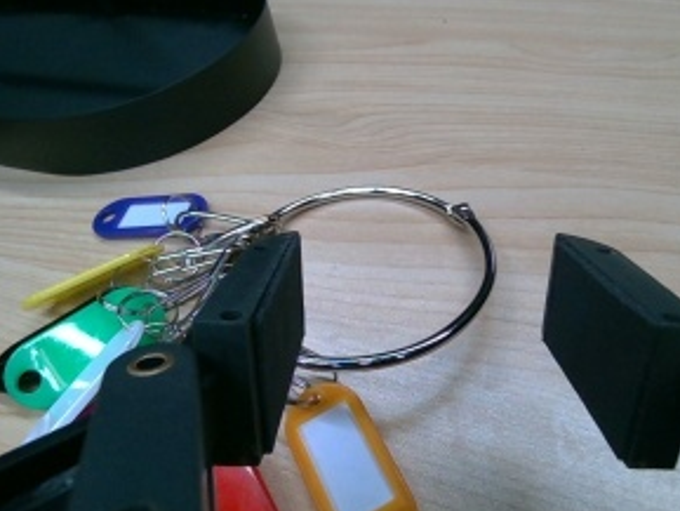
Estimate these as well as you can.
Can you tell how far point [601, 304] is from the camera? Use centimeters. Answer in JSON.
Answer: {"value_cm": 8.1}
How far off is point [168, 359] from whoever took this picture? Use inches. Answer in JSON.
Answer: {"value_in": 2.9}
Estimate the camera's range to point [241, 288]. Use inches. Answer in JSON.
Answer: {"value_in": 3.3}
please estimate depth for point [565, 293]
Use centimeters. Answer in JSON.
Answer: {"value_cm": 9.3}
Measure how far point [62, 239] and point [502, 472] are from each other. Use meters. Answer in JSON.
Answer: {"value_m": 0.182}
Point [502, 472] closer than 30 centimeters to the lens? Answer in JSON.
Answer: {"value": true}
